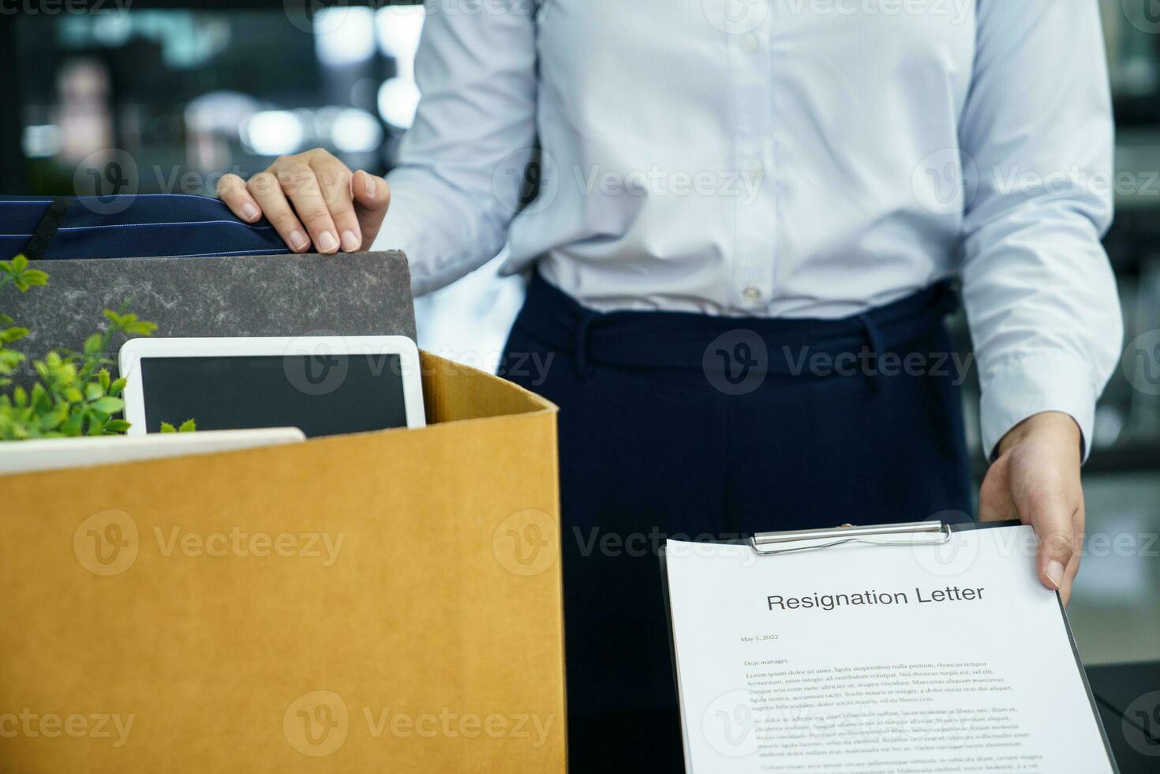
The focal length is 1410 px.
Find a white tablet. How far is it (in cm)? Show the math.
Location: (273, 385)
Opposite edges: (126, 385), (421, 385)
Size in the image = 421 - 126 = 295 px
True size: about 15.7 cm
Depth = focal length * true size / size in the image = 1410 * 15.7 / 295 = 75.0 cm
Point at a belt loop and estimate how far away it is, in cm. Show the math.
Location: (873, 349)
Opposite edges: (868, 314), (876, 391)
Size in the image = sqrt((876 - 868)^2 + (391 - 314)^2) = 77 px
True size: about 5.7 cm
Depth = focal length * true size / size in the image = 1410 * 5.7 / 77 = 104.4 cm
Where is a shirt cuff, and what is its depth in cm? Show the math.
Location: (1037, 396)
Opposite edges: (980, 406), (1095, 388)
Size in the image = sqrt((1095 - 980)^2 + (406 - 388)^2) = 116 px
True size: about 7.6 cm
Depth = focal length * true size / size in the image = 1410 * 7.6 / 116 = 92.4 cm
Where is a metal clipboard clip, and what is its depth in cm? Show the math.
Location: (851, 535)
Opposite edges: (750, 542), (949, 531)
Size in the image = sqrt((949 - 750)^2 + (542 - 531)^2) = 199 px
True size: about 10.6 cm
Depth = focal length * true size / size in the image = 1410 * 10.6 / 199 = 75.1 cm
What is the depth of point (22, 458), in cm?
60.7
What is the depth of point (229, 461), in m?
0.619
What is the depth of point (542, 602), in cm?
66.3
